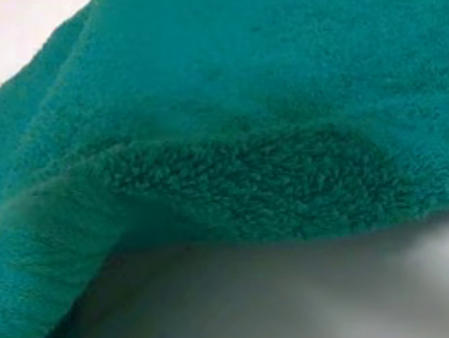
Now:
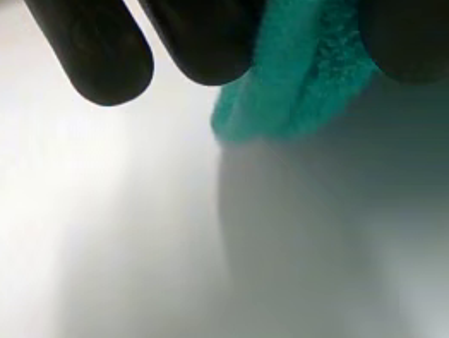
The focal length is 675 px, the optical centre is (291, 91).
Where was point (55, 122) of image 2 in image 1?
out of view
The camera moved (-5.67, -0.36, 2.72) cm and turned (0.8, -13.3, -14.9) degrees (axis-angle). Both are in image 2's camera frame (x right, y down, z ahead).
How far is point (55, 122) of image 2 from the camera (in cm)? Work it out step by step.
Same point in image 1: out of view, so can't triangulate
Depth by eye ≈ 37.6 cm
